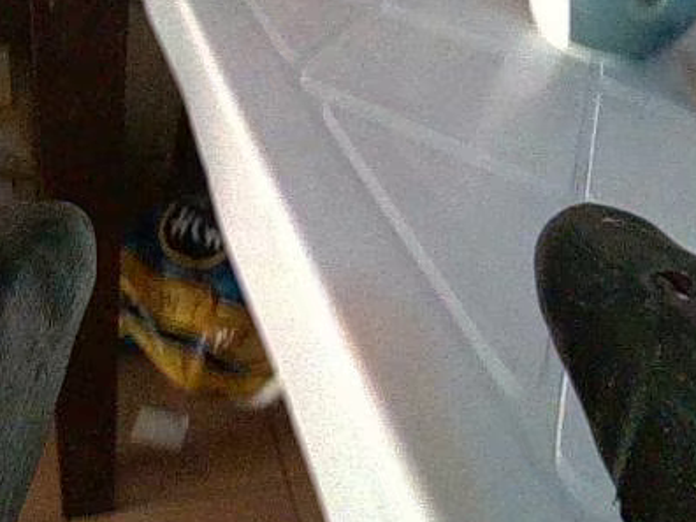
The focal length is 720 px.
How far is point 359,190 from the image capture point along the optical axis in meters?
0.200

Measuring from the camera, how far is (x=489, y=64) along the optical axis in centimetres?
28.8

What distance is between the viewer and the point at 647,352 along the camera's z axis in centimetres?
8.0

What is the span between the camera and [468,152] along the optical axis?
9.05 inches

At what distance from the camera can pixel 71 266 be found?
0.093 meters

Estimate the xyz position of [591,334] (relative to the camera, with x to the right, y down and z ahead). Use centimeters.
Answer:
(3.0, 0.9, 9.3)

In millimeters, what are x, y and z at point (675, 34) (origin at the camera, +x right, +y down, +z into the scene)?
(140, -98, 315)

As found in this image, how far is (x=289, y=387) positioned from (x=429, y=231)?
0.055m

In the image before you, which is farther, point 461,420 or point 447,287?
point 447,287

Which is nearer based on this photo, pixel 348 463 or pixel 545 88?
pixel 348 463

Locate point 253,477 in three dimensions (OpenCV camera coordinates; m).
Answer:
(-0.117, 0.265, 0.898)

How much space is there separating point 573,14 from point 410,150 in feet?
0.474

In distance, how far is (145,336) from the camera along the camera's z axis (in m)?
0.898

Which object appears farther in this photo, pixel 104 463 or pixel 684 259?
pixel 104 463

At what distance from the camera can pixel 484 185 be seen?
0.712 ft

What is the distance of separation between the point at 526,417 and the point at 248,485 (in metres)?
0.793

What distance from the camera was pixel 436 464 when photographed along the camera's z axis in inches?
5.28

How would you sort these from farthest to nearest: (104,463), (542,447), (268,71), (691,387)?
(104,463) → (268,71) → (542,447) → (691,387)

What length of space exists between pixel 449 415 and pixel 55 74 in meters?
0.407

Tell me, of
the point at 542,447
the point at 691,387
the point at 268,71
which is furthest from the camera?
the point at 268,71

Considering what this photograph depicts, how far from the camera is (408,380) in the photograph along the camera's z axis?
15.0cm

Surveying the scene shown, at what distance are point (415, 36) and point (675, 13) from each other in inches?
4.23

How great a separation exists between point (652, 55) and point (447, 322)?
0.732 ft
